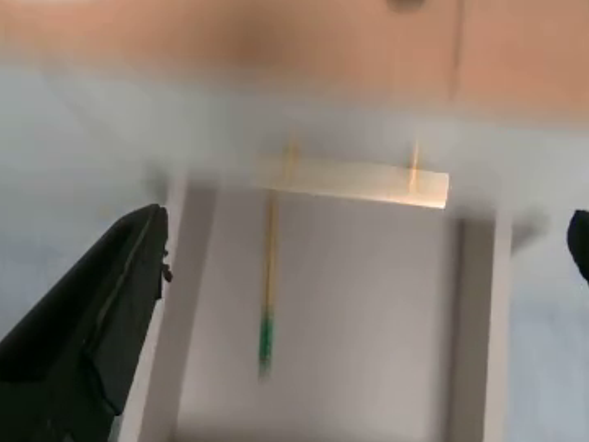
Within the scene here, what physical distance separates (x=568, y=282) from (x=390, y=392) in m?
0.303

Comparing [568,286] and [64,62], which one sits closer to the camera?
[64,62]

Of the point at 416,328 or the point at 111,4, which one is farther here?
the point at 416,328

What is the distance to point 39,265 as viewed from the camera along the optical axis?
1054 mm

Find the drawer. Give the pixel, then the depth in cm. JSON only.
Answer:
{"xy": [473, 353], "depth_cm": 52.8}

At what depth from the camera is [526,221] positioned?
0.443 m

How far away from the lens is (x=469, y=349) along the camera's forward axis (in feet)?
1.785

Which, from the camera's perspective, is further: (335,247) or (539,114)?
(335,247)

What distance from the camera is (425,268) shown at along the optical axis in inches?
24.30

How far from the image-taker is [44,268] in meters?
1.052

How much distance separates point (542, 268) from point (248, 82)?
0.481 metres

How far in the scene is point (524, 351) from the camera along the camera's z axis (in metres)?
0.974

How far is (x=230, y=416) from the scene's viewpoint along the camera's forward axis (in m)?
0.606

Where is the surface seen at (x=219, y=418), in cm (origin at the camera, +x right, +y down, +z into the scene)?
(-8.5, 22.5, 60.7)

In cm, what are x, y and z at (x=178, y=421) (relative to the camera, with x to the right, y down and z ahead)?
(-13.1, 22.9, 61.0)

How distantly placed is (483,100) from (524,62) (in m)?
0.033

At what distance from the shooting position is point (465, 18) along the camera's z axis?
0.287m

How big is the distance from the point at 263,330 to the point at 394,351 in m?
0.153
